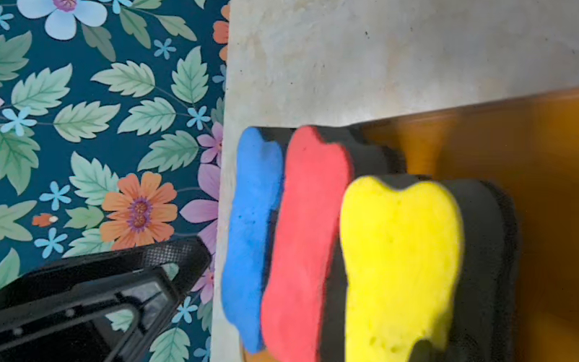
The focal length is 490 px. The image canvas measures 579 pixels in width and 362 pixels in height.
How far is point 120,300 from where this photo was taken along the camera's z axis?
0.738ft

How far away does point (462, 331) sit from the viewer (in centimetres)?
8.8

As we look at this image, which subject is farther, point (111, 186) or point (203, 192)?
point (203, 192)

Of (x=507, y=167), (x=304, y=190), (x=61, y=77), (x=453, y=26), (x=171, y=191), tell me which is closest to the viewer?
(x=507, y=167)

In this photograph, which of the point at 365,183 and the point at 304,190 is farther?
the point at 304,190

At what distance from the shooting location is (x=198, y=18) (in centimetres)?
78.9

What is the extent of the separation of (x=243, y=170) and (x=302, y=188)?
0.043 meters

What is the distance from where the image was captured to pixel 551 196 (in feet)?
0.318

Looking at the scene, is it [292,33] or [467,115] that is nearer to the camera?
[467,115]

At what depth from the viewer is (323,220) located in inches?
5.67

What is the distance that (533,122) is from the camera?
101 mm

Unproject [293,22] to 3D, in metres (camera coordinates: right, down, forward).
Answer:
(0.005, -0.163, 0.535)

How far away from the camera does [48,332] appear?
218mm

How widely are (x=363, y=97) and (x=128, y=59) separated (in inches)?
17.75

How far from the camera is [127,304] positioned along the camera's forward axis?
0.224m

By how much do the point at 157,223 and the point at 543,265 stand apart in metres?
0.723

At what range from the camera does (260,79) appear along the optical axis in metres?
0.607

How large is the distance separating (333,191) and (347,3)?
33.8 centimetres

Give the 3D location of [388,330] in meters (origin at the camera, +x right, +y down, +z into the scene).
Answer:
(0.021, 0.028, 0.102)

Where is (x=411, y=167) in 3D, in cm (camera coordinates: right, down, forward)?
(3.6, -0.3, 14.0)

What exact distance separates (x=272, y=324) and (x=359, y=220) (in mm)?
74

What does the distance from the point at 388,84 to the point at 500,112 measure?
0.281 meters

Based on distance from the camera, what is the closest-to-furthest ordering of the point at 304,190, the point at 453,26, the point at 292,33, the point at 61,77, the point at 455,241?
the point at 455,241, the point at 304,190, the point at 453,26, the point at 292,33, the point at 61,77
